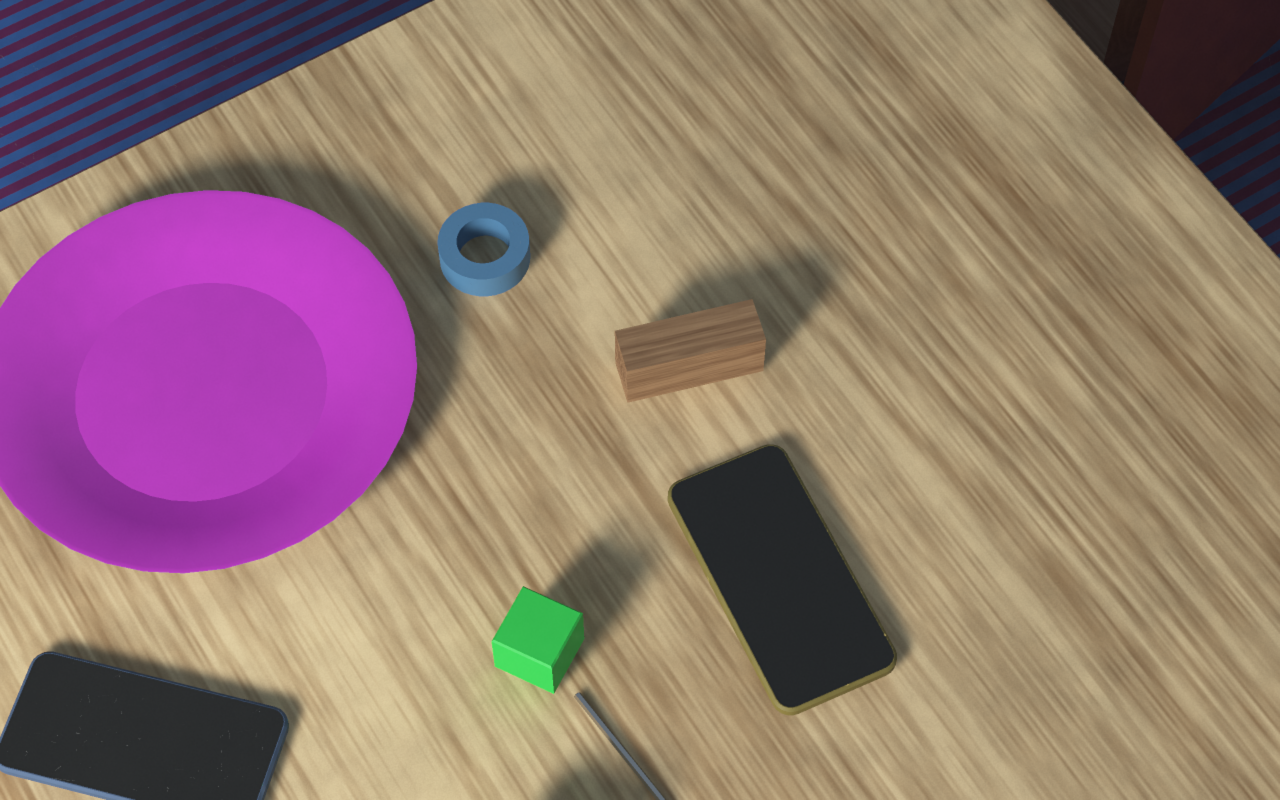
how far apart the phone at pixel x=781, y=579 and the block at pixel x=538, y=639 About 0.5 ft apart.
Range to the block at pixel x=538, y=639? The depth is 4.3 ft.
What is the depth value of the phone at pixel x=781, y=579? 4.4 ft from the camera.
